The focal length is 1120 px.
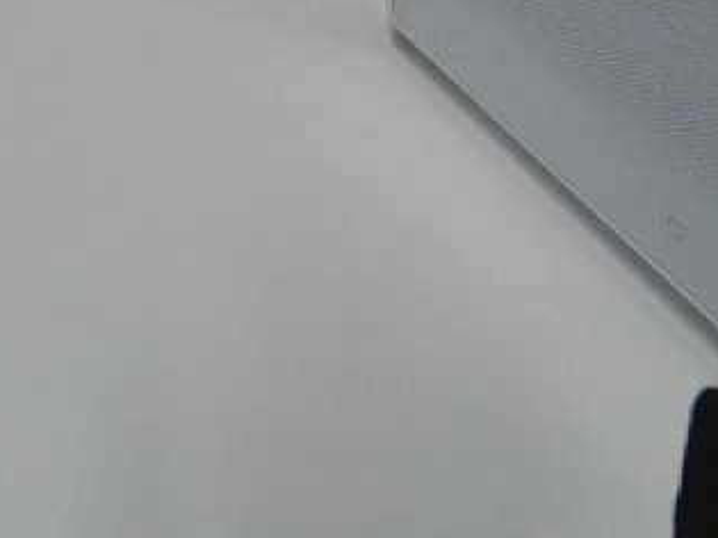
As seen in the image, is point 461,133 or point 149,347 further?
point 461,133

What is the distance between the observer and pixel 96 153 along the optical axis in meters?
0.460

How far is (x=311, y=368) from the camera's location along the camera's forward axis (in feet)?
1.305

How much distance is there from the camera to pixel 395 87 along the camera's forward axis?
1.610 feet

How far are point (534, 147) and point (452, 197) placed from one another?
0.039m

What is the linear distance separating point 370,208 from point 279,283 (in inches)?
2.05

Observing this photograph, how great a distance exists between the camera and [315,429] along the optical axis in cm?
38.2

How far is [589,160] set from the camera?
1.433ft

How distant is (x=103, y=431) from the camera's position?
376 millimetres

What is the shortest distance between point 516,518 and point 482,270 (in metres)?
0.099

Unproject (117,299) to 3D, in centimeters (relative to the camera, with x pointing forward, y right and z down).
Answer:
(41.2, -8.9, 1.2)

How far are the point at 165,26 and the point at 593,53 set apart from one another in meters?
0.210

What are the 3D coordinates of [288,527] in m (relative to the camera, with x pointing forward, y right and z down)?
(0.360, -0.023, 0.081)

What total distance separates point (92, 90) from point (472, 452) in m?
0.232

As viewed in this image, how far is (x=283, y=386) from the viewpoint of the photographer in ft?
1.287

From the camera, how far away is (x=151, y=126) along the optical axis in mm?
471

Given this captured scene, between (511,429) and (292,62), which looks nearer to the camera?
(511,429)

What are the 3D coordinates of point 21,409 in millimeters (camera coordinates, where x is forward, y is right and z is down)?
(379, -115, 48)

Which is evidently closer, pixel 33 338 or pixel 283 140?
pixel 33 338

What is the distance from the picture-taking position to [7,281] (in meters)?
0.415

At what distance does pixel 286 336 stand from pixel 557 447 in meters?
0.098
